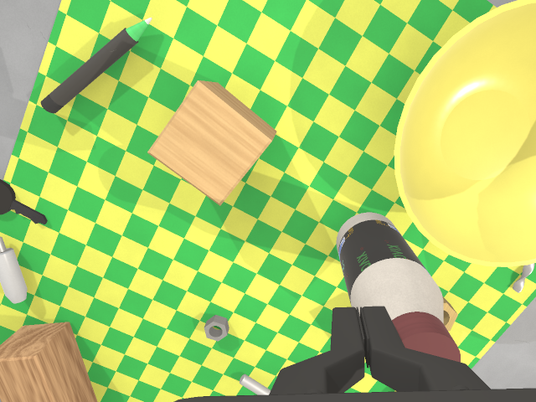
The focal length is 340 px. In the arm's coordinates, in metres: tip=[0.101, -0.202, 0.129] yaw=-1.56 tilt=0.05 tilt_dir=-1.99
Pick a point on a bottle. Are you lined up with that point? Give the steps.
Bottle: pixel (394, 283)
Spot straight below the gripper: (331, 217)
Error right in the image ≈ 0.021 m
Error up in the image ≈ -0.001 m
Image right, in the arm's axes = (cos(yaw), sin(yaw)) = (cos(-1.56), sin(-1.56)) = (0.011, -1.000)
Image up, in the arm's axes = (-sin(yaw), cos(yaw)) = (1.000, 0.011)
Move = error right × image right + error up × image up = 0.021 × (0.011, -1.000) + (-0.001) × (1.000, 0.011) = (-0.001, -0.021) m
New position = tip + move = (0.101, -0.202) + (-0.001, -0.021) = (0.100, -0.223) m
Distance to move = √((-0.001)² + (-0.021)²) = 0.021 m
Lined up (within 0.02 m)? 0.021 ≥ 0.02, so no
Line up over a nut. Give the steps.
Nut: pixel (216, 332)
Spot straight below the gripper: (331, 217)
Error right in the image ≈ -0.093 m
Error up in the image ≈ -0.090 m
Image right, in the arm's axes = (cos(yaw), sin(yaw)) = (cos(-1.56), sin(-1.56)) = (0.011, -1.000)
Image up, in the arm's axes = (-sin(yaw), cos(yaw)) = (1.000, 0.011)
Move = error right × image right + error up × image up = -0.093 × (0.011, -1.000) + (-0.090) × (1.000, 0.011) = (-0.091, 0.092) m
New position = tip + move = (0.101, -0.202) + (-0.091, 0.092) = (0.010, -0.110) m
Distance to move = √((-0.091)² + 0.092²) = 0.129 m
Already lined up (within 0.02 m)? 0.129 ≥ 0.02, so no
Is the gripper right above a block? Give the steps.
Block: pixel (40, 366)
Spot straight below the gripper: (331, 217)
Error right in the image ≈ -0.204 m
Error up in the image ≈ -0.083 m
Image right, in the arm's axes = (cos(yaw), sin(yaw)) = (cos(-1.56), sin(-1.56)) = (0.011, -1.000)
Image up, in the arm's axes = (-sin(yaw), cos(yaw)) = (1.000, 0.011)
Move = error right × image right + error up × image up = -0.204 × (0.011, -1.000) + (-0.083) × (1.000, 0.011) = (-0.085, 0.203) m
New position = tip + move = (0.101, -0.202) + (-0.085, 0.203) = (0.016, 0.001) m
Distance to move = √((-0.085)² + 0.203²) = 0.220 m
Lined up (within 0.02 m)? 0.220 ≥ 0.02, so no
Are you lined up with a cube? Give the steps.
Cube: pixel (212, 140)
Spot straight below the gripper: (331, 217)
Error right in the image ≈ -0.064 m
Error up in the image ≈ 0.064 m
Image right, in the arm's axes = (cos(yaw), sin(yaw)) = (cos(-1.56), sin(-1.56)) = (0.011, -1.000)
Image up, in the arm's axes = (-sin(yaw), cos(yaw)) = (1.000, 0.011)
Move = error right × image right + error up × image up = -0.064 × (0.011, -1.000) + 0.064 × (1.000, 0.011) = (0.063, 0.065) m
New position = tip + move = (0.101, -0.202) + (0.063, 0.065) = (0.164, -0.137) m
Distance to move = √(0.063² + 0.065²) = 0.091 m
Lined up (within 0.02 m)? 0.091 ≥ 0.02, so no
